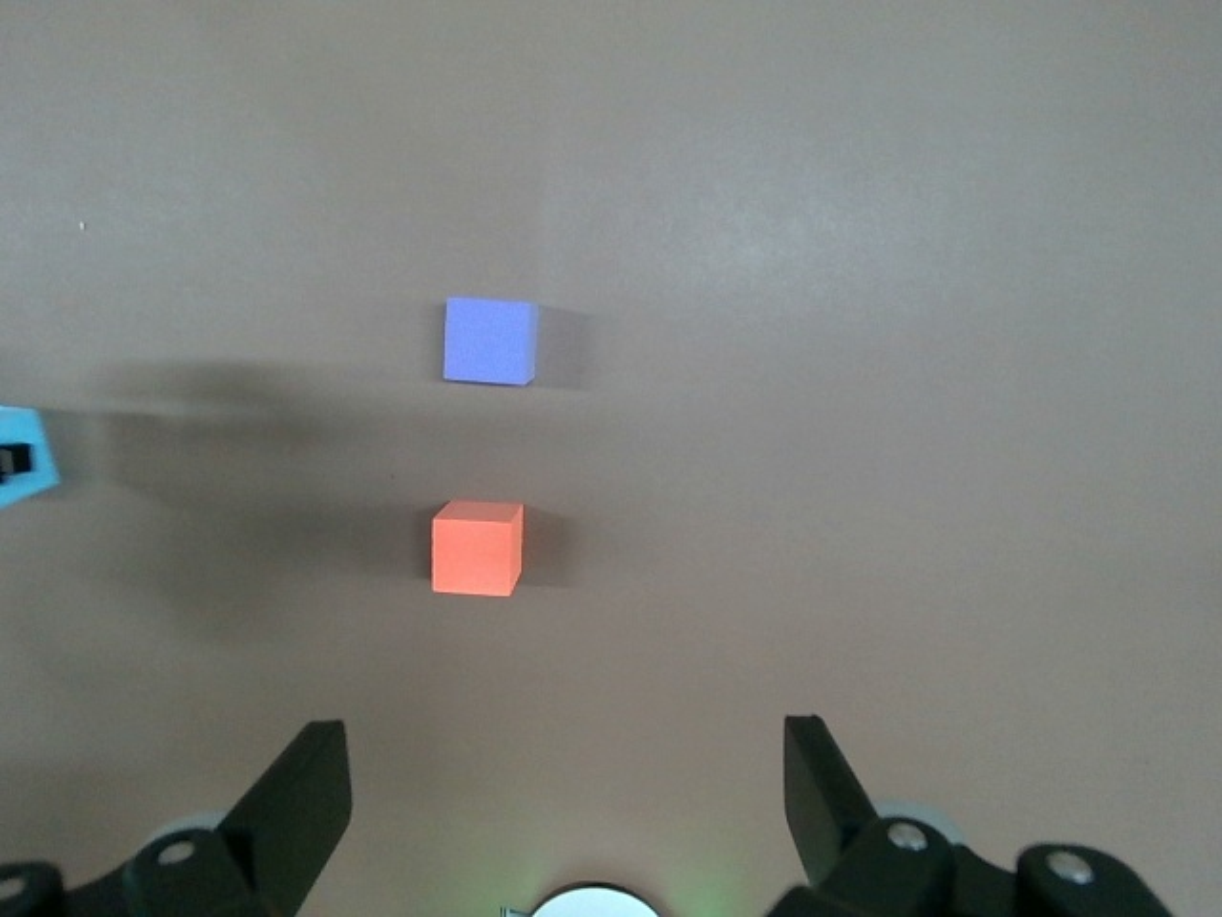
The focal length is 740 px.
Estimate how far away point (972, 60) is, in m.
0.543
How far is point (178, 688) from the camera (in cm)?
67.3
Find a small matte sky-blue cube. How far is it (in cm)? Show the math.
Pixel: (489, 333)
Edges: (446, 339), (535, 344)
Apparent size = √((535 - 446)² + (344 - 339)²) = 89 px
Physical size ≈ 6.6 cm
Depth = focal length × physical size / apparent size = 740 × 6.6 / 89 = 54.9 cm
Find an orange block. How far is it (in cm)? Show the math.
Pixel: (478, 535)
Edges: (474, 593), (479, 503)
Apparent size = √((479 - 474)² + (593 - 503)²) = 90 px
Physical size ≈ 7.2 cm
Depth = focal length × physical size / apparent size = 740 × 7.2 / 90 = 59.2 cm
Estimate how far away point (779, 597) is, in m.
0.635
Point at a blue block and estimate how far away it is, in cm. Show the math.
Pixel: (23, 440)
Edges: (29, 409), (29, 495)
Apparent size = 495 - 409 = 86 px
Physical size ≈ 7.1 cm
Depth = focal length × physical size / apparent size = 740 × 7.1 / 86 = 61.1 cm
